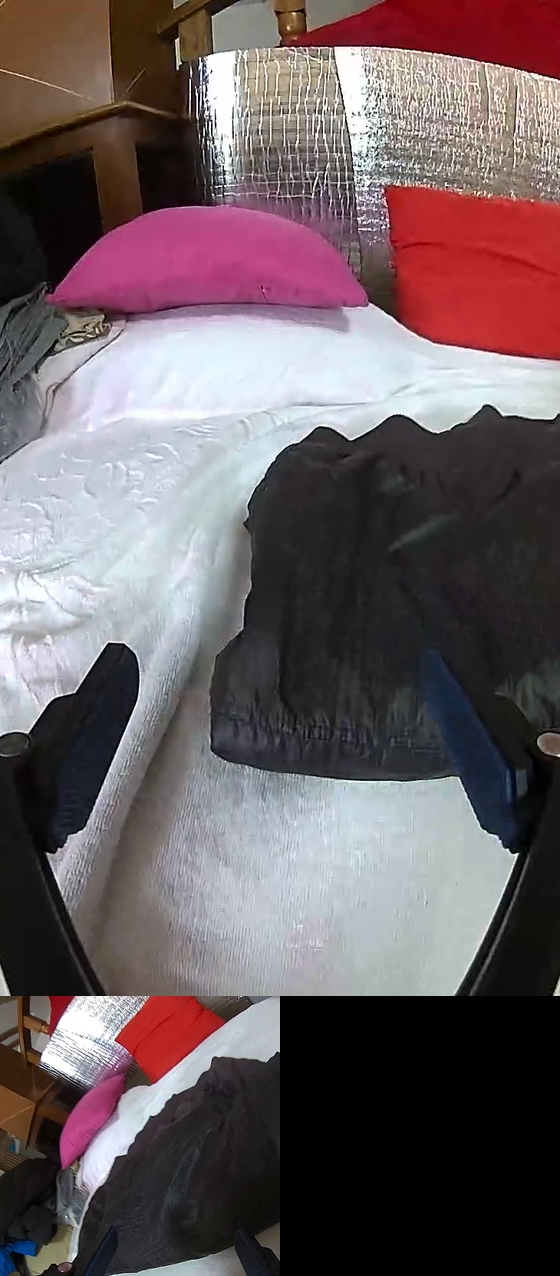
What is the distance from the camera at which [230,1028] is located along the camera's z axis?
1.507 ft

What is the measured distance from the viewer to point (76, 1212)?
777 millimetres

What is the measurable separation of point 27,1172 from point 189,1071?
82.9 cm

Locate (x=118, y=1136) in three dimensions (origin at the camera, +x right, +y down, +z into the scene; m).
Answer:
(-0.076, 0.000, 0.671)

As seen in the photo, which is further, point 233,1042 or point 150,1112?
point 150,1112

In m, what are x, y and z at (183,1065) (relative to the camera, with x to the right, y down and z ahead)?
(0.128, -0.228, 0.574)

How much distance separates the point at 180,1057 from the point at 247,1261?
0.692 metres

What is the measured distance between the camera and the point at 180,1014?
64.9 cm

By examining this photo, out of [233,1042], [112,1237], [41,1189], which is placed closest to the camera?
[112,1237]

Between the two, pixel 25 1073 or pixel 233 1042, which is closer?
pixel 233 1042

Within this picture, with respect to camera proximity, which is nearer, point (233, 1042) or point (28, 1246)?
point (233, 1042)

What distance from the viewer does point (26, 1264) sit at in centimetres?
61.3

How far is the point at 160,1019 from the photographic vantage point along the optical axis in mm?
709

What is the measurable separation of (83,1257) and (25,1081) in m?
1.178

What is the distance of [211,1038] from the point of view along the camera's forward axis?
0.526 metres

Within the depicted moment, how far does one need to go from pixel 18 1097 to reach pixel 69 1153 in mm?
513

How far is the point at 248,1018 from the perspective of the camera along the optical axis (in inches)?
16.08

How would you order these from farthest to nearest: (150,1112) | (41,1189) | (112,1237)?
(41,1189) > (150,1112) > (112,1237)

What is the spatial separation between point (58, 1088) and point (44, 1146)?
0.354 m

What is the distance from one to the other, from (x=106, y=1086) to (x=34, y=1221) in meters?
0.678

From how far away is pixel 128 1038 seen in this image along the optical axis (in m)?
0.833

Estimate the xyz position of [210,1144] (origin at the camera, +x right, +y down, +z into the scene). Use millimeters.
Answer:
(79, 8, 209)

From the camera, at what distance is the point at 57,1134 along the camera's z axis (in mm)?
1080
